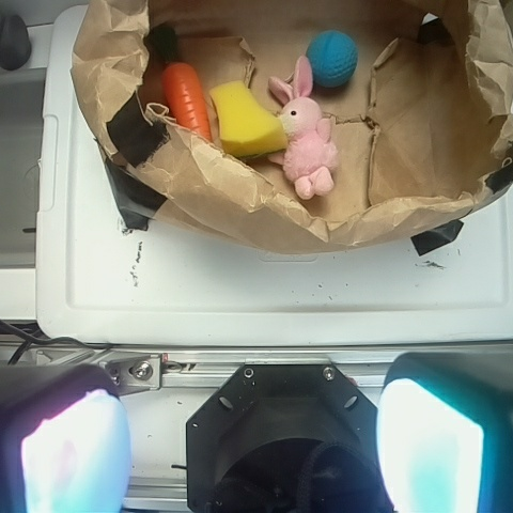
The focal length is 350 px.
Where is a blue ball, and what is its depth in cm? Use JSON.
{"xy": [331, 52], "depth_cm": 25.1}
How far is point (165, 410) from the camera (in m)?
0.27
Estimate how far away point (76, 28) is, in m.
0.29
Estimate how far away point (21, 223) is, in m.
0.29
